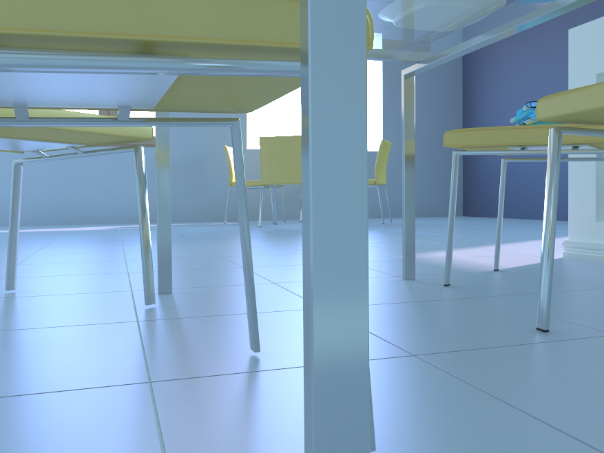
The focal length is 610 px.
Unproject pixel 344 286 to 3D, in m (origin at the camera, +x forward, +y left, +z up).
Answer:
(0.31, -0.02, -0.03)

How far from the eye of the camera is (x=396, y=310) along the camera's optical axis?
3.86 ft

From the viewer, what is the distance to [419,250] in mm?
2478

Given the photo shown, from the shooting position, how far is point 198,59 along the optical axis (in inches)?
17.9

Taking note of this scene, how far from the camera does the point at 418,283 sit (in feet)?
5.07

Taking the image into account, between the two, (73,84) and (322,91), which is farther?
(73,84)

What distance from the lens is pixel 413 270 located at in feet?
5.29

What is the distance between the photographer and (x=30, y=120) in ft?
2.42

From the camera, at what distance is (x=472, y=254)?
90.7 inches

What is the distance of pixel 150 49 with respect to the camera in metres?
0.47

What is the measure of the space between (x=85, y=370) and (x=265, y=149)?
3996mm

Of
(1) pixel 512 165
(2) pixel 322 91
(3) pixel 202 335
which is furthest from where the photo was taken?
(1) pixel 512 165

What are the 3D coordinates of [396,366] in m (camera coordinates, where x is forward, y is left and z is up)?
(0.79, -0.12, -0.18)

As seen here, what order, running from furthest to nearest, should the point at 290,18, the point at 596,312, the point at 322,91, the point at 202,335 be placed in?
the point at 596,312, the point at 202,335, the point at 290,18, the point at 322,91

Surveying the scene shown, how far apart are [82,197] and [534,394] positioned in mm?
5480

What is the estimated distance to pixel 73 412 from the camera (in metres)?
0.64

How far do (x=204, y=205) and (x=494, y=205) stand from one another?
2.94m

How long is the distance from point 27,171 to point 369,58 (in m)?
4.80

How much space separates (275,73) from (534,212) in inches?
221

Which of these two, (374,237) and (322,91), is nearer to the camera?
(322,91)

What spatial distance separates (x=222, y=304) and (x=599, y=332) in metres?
0.71

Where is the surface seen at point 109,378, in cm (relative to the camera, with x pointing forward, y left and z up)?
(76, 24, -19)

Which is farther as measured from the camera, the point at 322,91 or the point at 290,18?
the point at 290,18
